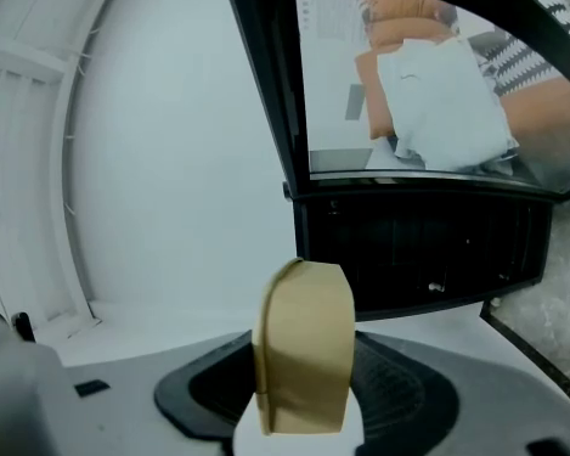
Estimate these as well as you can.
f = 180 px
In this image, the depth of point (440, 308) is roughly 40.2 centimeters.
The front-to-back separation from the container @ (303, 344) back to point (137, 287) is 86.0 centimeters.
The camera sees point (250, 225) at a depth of 80.7 centimeters.
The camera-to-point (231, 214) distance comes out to 81.3 centimeters.
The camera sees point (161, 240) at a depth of 88.1 centimeters.
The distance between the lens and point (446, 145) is 34.2 centimeters.
